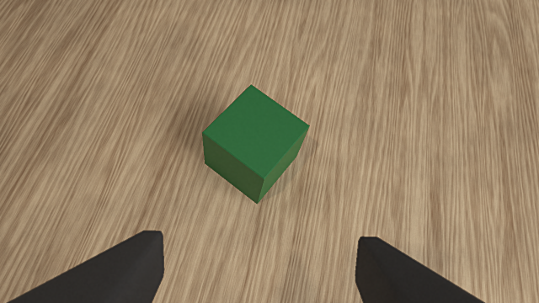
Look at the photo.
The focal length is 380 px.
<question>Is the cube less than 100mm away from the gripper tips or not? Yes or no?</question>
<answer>No</answer>
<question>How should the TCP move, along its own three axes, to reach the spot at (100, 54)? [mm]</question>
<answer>Left: 154mm, up: 57mm, forward: 275mm</answer>
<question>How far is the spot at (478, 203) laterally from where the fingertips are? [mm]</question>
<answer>Right: 189mm</answer>
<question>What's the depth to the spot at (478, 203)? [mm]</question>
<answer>334mm</answer>
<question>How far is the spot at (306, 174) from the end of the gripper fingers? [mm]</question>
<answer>226mm</answer>
